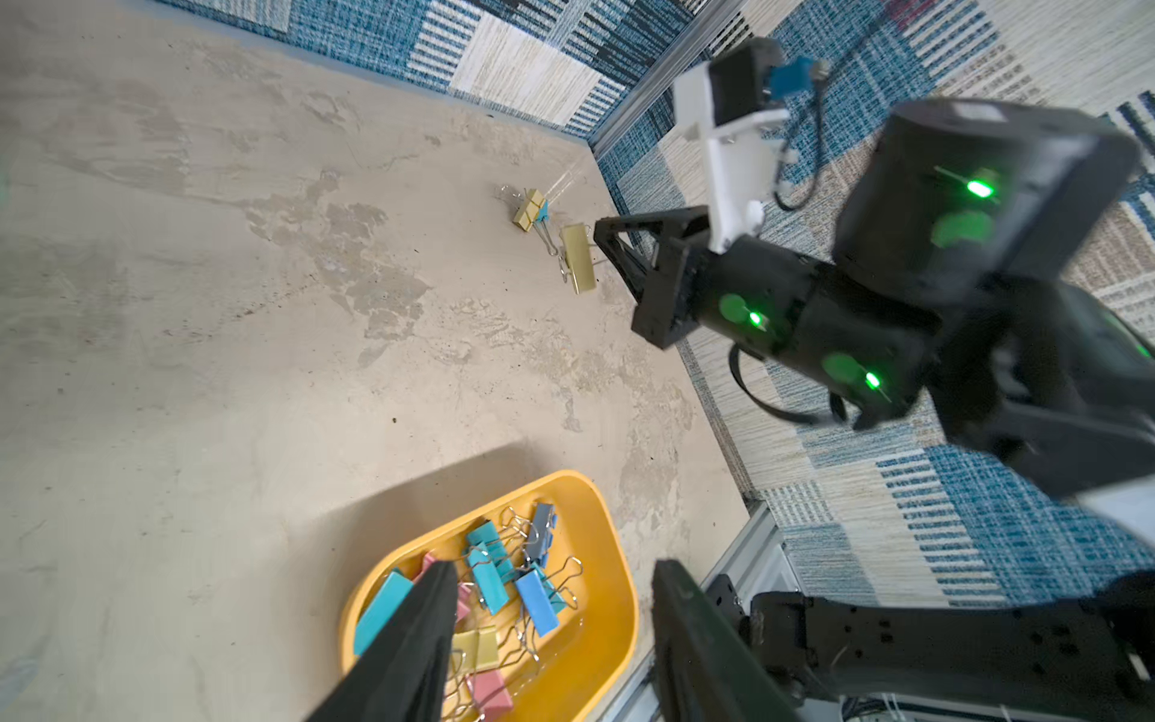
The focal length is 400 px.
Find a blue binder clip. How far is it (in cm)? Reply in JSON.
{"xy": [531, 590], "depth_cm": 35.1}
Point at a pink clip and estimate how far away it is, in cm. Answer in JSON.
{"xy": [491, 695], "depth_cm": 31.5}
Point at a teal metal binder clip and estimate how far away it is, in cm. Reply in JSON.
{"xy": [491, 590], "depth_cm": 33.7}
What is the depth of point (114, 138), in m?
0.31
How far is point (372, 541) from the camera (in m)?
0.32
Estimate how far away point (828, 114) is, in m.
0.58
